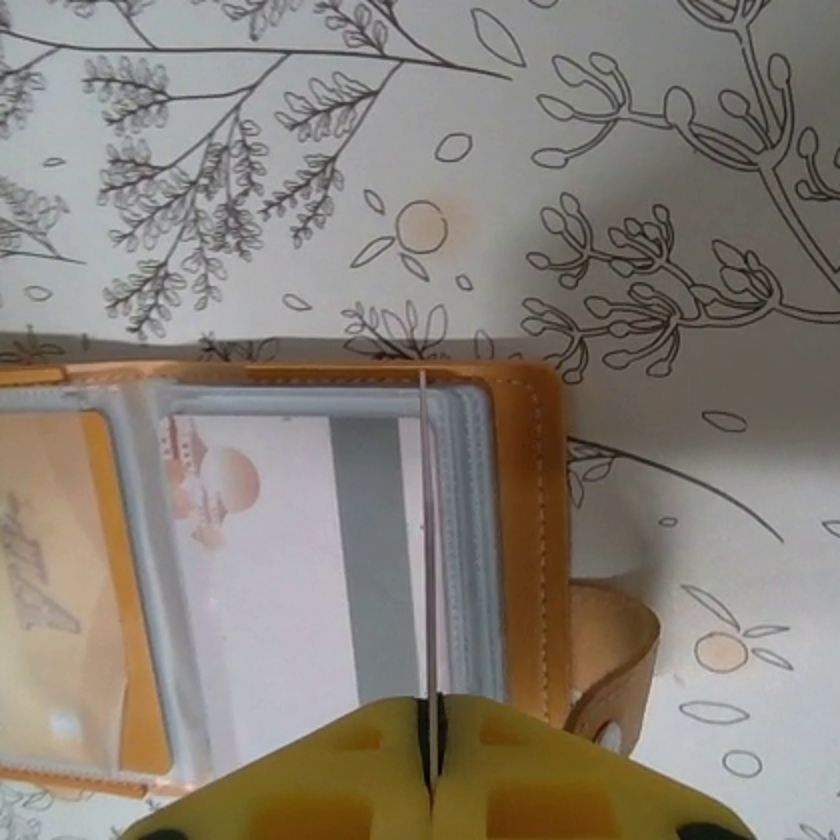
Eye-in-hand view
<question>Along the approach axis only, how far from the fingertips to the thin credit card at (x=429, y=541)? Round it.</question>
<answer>5 cm</answer>
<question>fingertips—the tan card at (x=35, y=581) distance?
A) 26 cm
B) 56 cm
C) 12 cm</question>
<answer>C</answer>
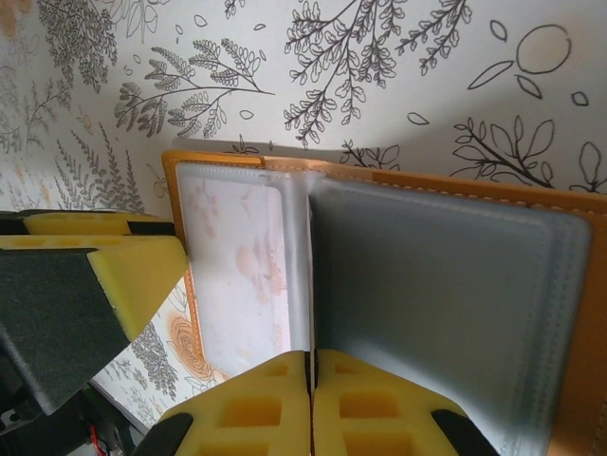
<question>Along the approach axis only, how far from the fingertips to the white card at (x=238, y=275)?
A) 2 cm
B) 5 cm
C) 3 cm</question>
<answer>B</answer>
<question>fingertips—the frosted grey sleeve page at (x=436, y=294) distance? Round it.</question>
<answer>4 cm</answer>
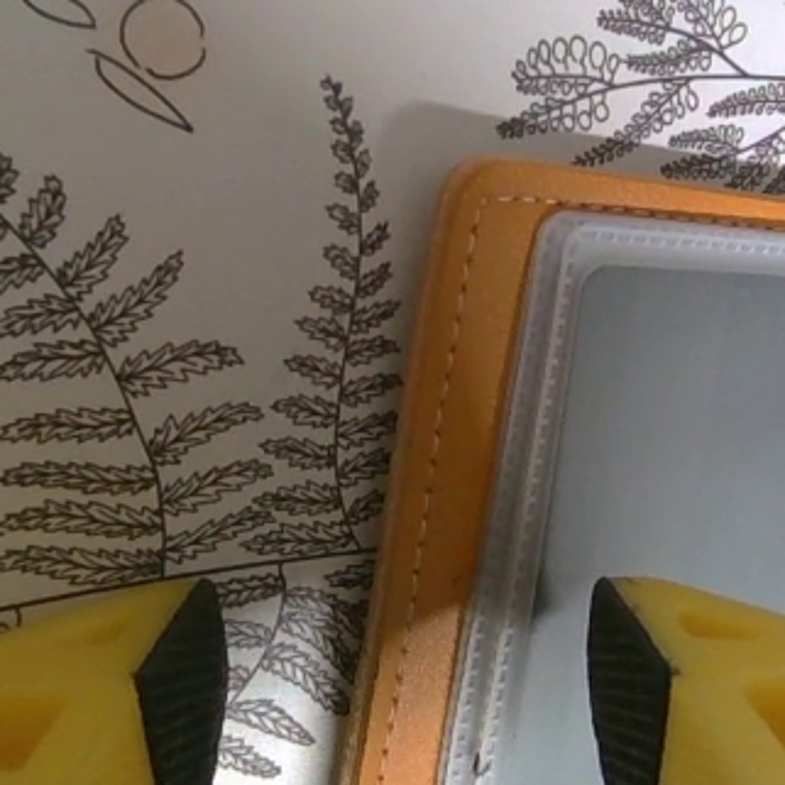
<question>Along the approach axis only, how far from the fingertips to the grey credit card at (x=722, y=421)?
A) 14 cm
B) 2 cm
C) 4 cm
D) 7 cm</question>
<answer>B</answer>
